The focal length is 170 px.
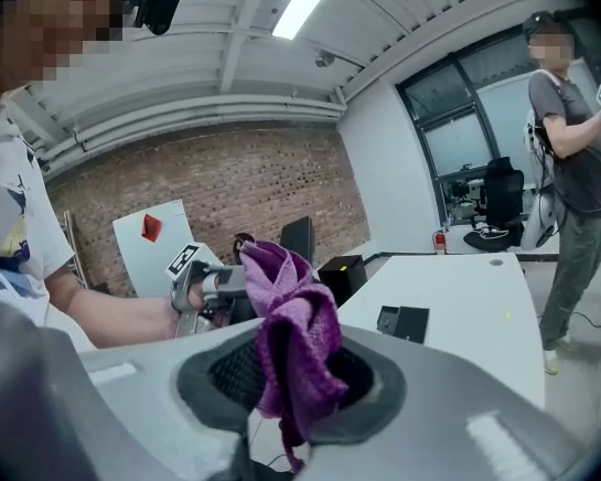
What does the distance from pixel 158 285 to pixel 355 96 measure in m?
3.249

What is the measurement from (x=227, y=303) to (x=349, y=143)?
9.667 feet

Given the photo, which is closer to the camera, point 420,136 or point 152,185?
point 152,185

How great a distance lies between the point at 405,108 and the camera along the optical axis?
1693mm

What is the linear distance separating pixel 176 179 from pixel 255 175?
849mm

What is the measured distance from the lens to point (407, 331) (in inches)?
11.19

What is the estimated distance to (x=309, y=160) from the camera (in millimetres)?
2203

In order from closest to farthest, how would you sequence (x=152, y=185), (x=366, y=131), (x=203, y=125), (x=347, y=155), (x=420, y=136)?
(x=152, y=185) < (x=203, y=125) < (x=420, y=136) < (x=366, y=131) < (x=347, y=155)

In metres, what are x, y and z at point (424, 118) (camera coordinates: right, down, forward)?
(1.611, -1.579, 1.593)

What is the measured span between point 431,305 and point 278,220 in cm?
173.4

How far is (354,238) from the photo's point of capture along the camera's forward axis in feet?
8.416

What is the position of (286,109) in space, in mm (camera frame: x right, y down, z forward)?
(-168, -1610, 1743)

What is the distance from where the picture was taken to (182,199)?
4.683 ft

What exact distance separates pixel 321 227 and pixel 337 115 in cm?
175.3

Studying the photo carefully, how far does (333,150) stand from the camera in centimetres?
243.5

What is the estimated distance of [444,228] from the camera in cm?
175.6

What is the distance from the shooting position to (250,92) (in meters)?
1.659

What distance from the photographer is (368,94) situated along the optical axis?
6.056 feet

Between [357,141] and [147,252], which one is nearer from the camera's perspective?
[147,252]

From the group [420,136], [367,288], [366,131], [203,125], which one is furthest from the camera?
[366,131]

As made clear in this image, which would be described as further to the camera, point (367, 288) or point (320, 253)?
point (320, 253)

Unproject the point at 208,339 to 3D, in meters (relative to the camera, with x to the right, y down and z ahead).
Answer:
(-0.046, 0.050, 0.070)

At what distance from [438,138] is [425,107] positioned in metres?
0.472
